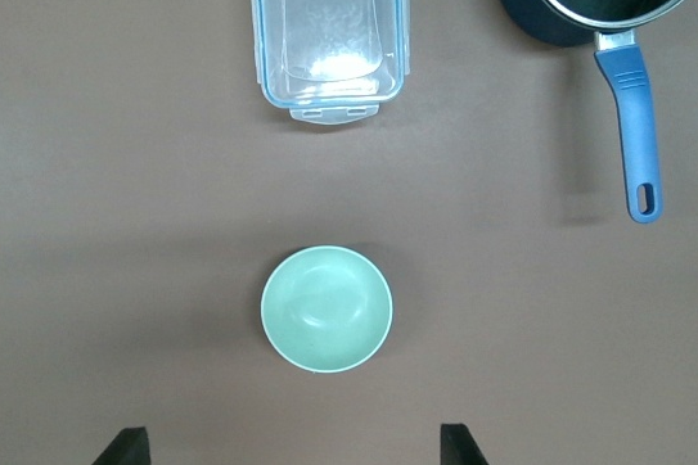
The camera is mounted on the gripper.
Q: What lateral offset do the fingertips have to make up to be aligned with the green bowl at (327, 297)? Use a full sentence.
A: The side offset from the fingertips to the green bowl at (327, 297) works out to 0.013 metres right.
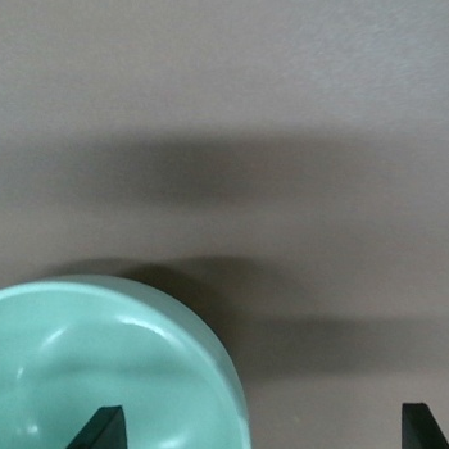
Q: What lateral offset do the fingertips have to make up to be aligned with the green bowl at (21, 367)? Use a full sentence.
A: The side offset from the fingertips to the green bowl at (21, 367) works out to 0.116 metres left.
